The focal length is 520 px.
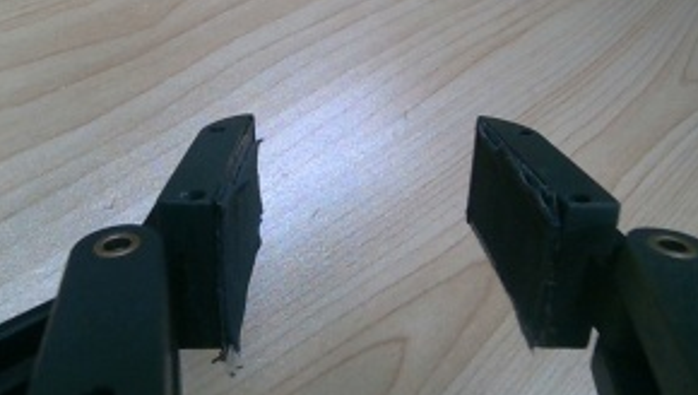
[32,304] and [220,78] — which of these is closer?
[32,304]

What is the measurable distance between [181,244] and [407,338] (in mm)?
84

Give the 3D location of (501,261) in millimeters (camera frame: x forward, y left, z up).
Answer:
(97, -28, -11)

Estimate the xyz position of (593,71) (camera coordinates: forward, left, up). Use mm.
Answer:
(214, -100, 52)

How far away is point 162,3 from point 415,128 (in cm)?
9.3

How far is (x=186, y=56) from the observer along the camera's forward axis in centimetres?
16.1

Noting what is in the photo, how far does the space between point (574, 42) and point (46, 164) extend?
0.201 m

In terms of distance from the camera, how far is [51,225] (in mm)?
129

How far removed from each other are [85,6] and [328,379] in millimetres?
133

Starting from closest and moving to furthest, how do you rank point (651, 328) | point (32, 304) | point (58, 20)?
1. point (651, 328)
2. point (32, 304)
3. point (58, 20)

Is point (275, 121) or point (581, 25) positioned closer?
point (275, 121)

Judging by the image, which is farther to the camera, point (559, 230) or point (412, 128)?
point (412, 128)

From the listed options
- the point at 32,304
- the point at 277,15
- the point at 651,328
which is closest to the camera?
the point at 651,328

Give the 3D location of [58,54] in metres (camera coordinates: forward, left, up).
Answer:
(0.148, 0.085, 0.042)

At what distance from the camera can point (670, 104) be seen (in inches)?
8.61

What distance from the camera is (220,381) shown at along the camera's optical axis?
126mm

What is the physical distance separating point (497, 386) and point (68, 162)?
13.0 centimetres

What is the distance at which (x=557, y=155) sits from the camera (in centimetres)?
9.1

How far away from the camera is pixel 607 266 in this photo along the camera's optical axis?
79 millimetres

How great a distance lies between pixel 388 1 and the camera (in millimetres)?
197

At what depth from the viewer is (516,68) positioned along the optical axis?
20.1 cm

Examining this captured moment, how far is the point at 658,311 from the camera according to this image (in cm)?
6.3

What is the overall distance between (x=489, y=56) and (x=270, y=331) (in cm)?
13.3
